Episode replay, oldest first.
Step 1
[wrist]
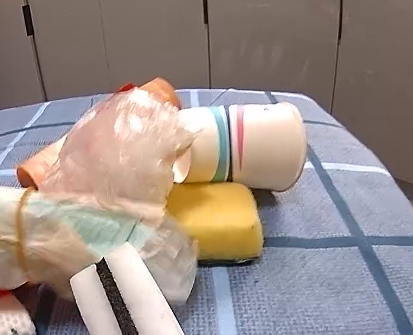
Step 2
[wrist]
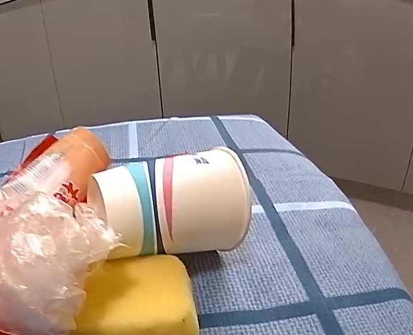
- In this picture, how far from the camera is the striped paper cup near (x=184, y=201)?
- 20.1 centimetres
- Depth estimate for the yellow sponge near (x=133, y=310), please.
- 16.8 centimetres
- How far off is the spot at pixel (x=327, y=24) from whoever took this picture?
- 98.2 centimetres
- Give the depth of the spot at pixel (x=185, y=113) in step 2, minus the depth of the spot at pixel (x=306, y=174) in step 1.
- 92.4 centimetres
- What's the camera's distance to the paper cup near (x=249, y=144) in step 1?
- 24.5 centimetres
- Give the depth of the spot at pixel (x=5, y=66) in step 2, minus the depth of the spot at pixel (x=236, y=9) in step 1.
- 18.9 centimetres
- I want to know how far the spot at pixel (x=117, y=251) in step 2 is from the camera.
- 19.4 centimetres
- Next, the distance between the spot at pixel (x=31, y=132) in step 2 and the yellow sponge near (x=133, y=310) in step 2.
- 148.2 centimetres
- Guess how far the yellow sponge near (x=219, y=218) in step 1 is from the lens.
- 21.7 centimetres
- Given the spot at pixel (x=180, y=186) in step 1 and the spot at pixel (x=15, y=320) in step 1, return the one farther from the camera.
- the spot at pixel (x=180, y=186) in step 1
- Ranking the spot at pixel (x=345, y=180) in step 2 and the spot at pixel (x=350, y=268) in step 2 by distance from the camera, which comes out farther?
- the spot at pixel (x=345, y=180) in step 2
